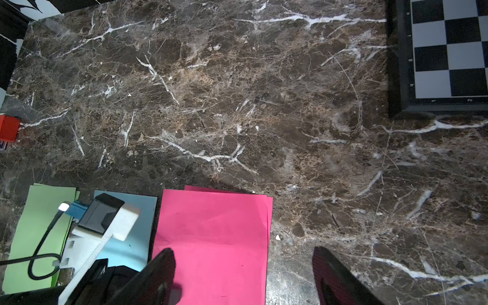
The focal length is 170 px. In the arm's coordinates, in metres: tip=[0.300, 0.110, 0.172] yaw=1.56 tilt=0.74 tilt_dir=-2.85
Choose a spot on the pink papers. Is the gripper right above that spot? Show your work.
Pink papers: pixel (211, 232)
Going straight down, the gripper lands at: (269, 223)
Gap right in the picture: about -0.073 m
Gap up in the picture: about -0.011 m
Picture right, in the arm's axes = (cos(yaw), sin(yaw)) = (cos(1.56), sin(1.56)) = (0.011, 1.000)
Picture up, in the arm's axes = (-sin(yaw), cos(yaw)) = (-1.000, 0.011)
Move = gap right * picture right + gap up * picture up = -0.073 * (0.011, 1.000) + (-0.011) * (-1.000, 0.011) = (0.010, -0.073) m
New position = tip + move = (0.300, 0.110) + (0.010, -0.073) = (0.310, 0.037) m
Length of the move = sqrt(0.010^2 + (-0.073)^2) = 0.074 m
Lined up (within 0.02 m)? 0.074 >= 0.02, so no
